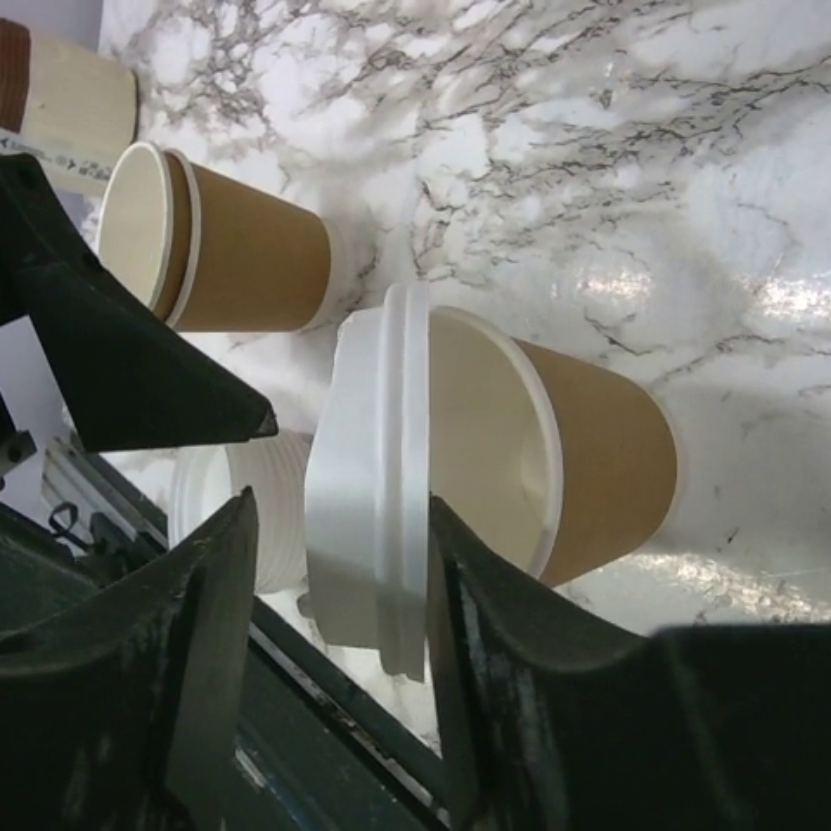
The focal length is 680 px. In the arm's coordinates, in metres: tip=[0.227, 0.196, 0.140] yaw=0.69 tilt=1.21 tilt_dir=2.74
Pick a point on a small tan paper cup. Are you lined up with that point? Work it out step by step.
Small tan paper cup: pixel (594, 457)
Where the gripper would land if lowered vertically: (642, 499)
Gap right in the image ≈ 0.024 m, after correcting for the viewing angle (in raw pixels, the point is left of the landing spot)
Gap up in the image ≈ 0.012 m
Image right, in the arm's axes = (cos(yaw), sin(yaw)) = (cos(0.69), sin(0.69)) = (0.771, 0.637)
Image up, in the arm's axes = (-sin(yaw), cos(yaw)) = (-0.637, 0.771)
Move = gap right × image right + gap up × image up = 0.024 × (0.771, 0.637) + 0.012 × (-0.637, 0.771) = (0.011, 0.025) m
Goal = tip + move = (0.227, 0.196) + (0.011, 0.025) = (0.238, 0.221) m
Distance to move = √(0.011² + 0.025²) = 0.027 m
Lined up (within 0.02 m)? 0.027 ≥ 0.02, so no
